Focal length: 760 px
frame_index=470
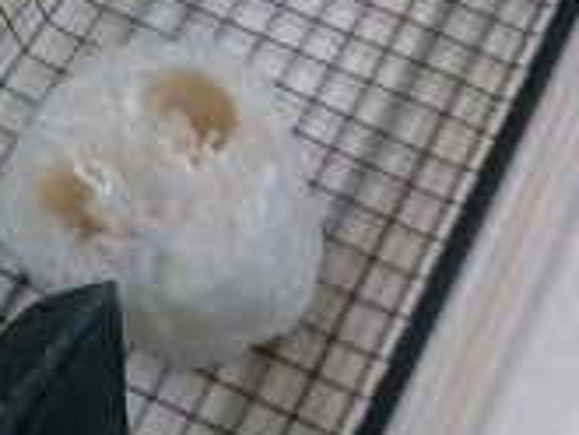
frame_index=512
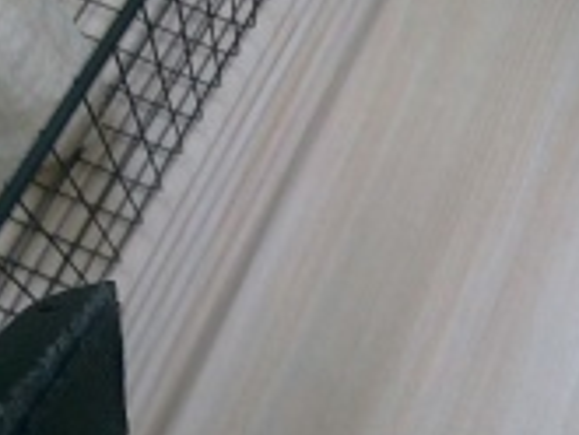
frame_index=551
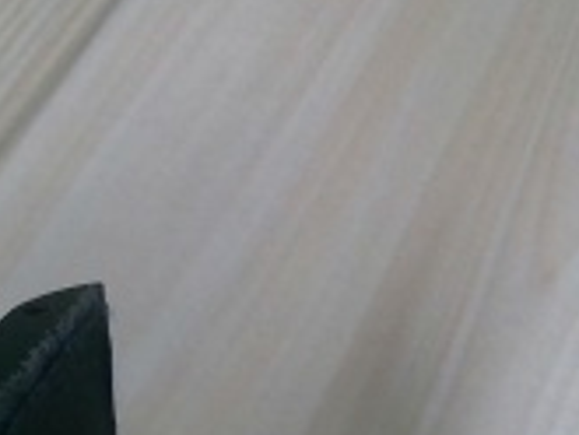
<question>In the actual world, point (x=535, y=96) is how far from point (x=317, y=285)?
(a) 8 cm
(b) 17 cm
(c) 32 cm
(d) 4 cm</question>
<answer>(a) 8 cm</answer>
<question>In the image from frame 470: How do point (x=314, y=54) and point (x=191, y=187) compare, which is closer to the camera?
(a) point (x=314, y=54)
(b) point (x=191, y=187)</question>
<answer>(b) point (x=191, y=187)</answer>
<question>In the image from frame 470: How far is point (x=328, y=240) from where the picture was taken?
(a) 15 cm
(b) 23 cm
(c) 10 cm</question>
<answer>(b) 23 cm</answer>
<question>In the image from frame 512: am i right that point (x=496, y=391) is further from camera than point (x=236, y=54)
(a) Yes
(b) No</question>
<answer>(b) No</answer>
